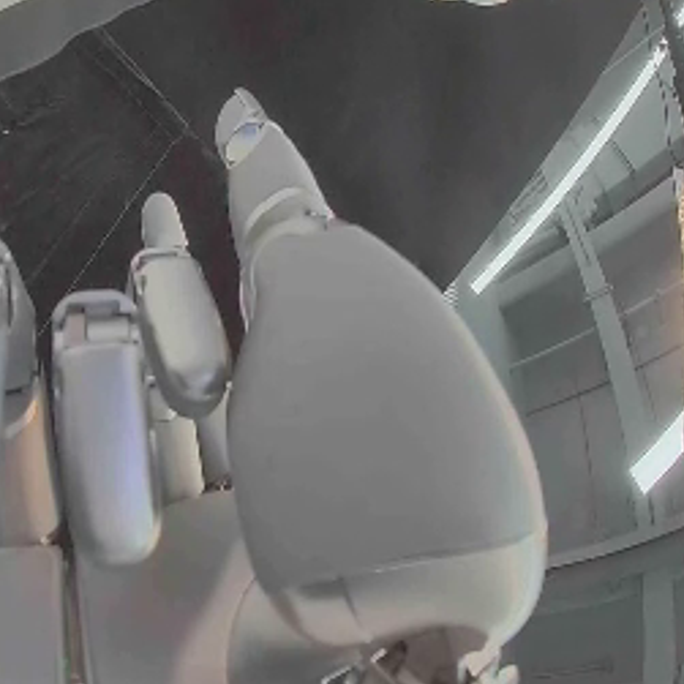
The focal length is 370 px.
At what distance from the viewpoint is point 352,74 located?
0.882 meters

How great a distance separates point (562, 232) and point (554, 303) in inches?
18.28

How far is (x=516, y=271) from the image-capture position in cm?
291.8

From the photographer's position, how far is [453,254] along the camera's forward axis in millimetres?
1358

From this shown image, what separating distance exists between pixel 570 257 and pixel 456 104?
2301 millimetres

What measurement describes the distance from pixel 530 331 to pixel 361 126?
2503 mm

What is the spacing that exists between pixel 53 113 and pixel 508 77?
50.16 inches

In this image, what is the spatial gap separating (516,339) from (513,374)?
0.234 m

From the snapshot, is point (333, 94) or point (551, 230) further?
point (551, 230)

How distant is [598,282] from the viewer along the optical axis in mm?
2412

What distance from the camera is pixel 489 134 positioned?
1.115 m

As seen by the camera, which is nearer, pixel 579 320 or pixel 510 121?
pixel 510 121

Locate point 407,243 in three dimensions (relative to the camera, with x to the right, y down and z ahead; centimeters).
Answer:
(23.2, -26.7, 126.5)

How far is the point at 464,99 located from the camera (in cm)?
102.1

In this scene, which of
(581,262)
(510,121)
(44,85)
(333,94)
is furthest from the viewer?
(581,262)

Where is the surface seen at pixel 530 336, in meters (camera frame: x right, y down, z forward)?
(1.568, 0.005, 2.923)

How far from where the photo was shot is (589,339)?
2.634 metres

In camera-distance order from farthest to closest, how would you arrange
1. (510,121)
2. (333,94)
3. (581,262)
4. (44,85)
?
(581,262), (510,121), (333,94), (44,85)

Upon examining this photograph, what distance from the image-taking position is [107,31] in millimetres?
555

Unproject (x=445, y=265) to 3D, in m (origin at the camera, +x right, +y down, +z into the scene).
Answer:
(0.399, -0.222, 1.380)

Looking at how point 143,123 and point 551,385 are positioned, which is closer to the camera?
point 143,123

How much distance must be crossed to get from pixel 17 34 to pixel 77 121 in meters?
0.520

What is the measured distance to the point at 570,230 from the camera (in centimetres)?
265.0
